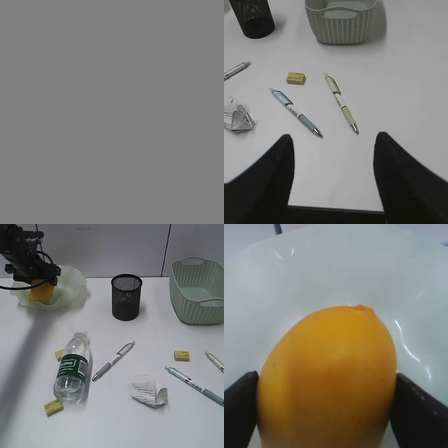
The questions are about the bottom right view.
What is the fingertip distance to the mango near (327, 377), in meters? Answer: 0.040 m
